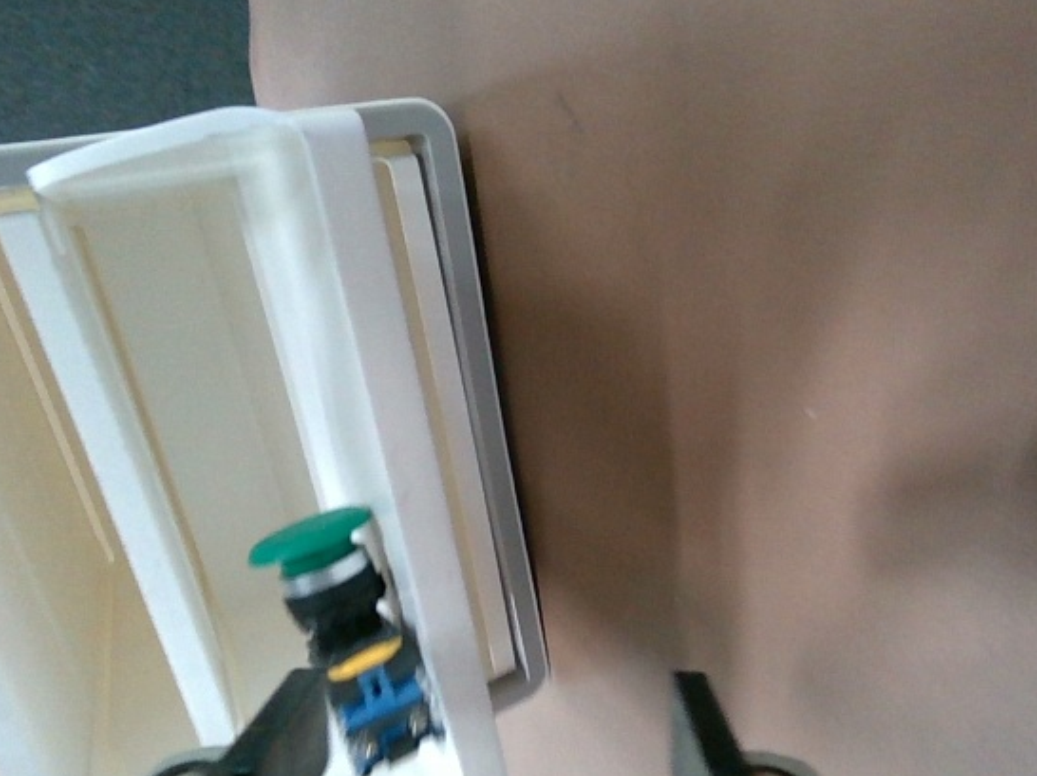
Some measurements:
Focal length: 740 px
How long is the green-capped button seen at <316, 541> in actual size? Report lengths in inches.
1.4 in
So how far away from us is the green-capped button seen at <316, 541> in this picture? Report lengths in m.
0.221 m
